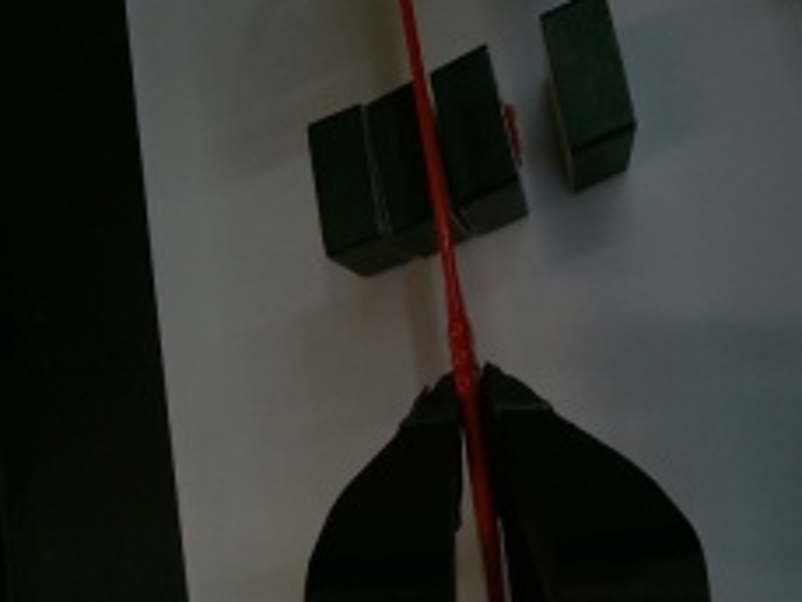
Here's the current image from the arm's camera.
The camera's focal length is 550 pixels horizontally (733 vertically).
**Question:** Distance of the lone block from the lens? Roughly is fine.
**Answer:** 0.17 meters.

